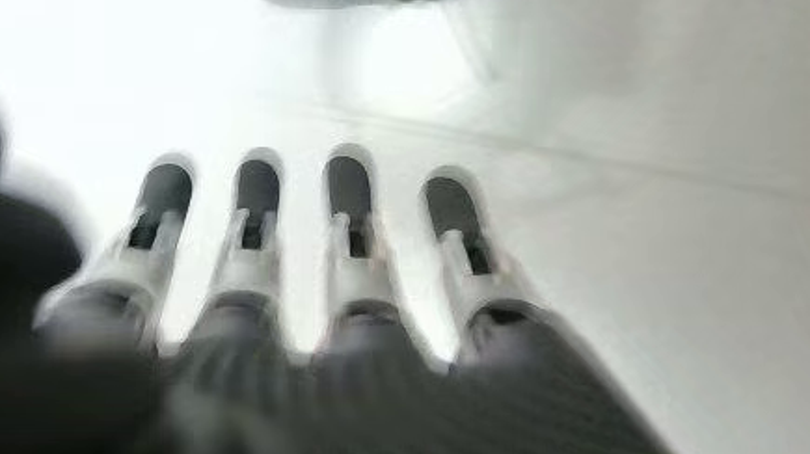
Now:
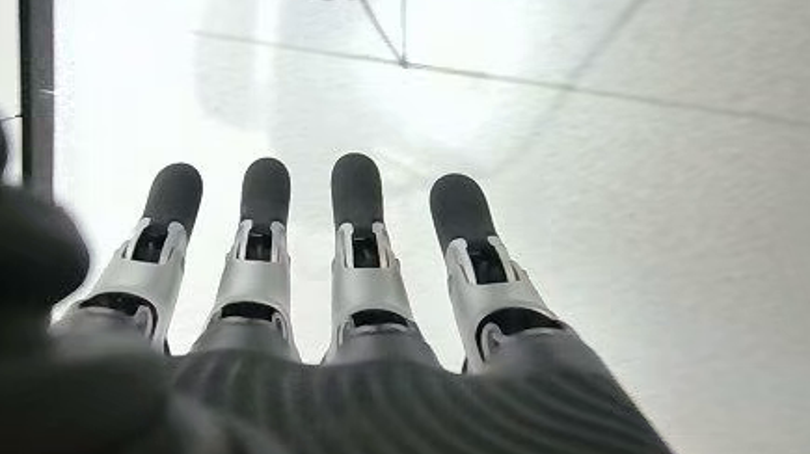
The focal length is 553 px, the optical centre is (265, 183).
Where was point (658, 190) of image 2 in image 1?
[416, 195]
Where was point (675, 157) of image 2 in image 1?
[426, 165]
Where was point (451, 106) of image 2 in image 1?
[246, 119]
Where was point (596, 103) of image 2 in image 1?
[359, 118]
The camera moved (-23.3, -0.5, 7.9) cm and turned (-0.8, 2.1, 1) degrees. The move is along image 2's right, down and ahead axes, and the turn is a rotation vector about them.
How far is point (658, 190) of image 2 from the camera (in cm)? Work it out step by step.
Same point in image 1: (416, 195)
Lens distortion: small
Corrected for the turn = (416, 195) rotated by (0.8, -2.1, -1) degrees = (395, 185)
Shift in x = 395 - 658 = -263 px
Pixels from centre = 395 - 265 = 130 px
Depth = (focal length * move right - pixels from centre * move ahead) / shift = (553 * (-23.3) - 130 * 7.9) / (-263) = (-12884.9 - 1027) / (-263) = -13911.9 / (-263) = 52.9 cm
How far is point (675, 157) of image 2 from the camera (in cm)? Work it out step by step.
Same point in image 1: (426, 165)
Lens distortion: small
Corrected for the turn = (426, 165) rotated by (0.8, -2.1, -1) degrees = (404, 155)
Shift in x = 404 - 675 = -271 px
Pixels from centre = 404 - 265 = 139 px
Depth = (focal length * move right - pixels from centre * move ahead) / shift = (553 * (-23.3) - 139 * 7.9) / (-271) = (-12884.9 - 1098.1) / (-271) = -13983 / (-271) = 51.6 cm
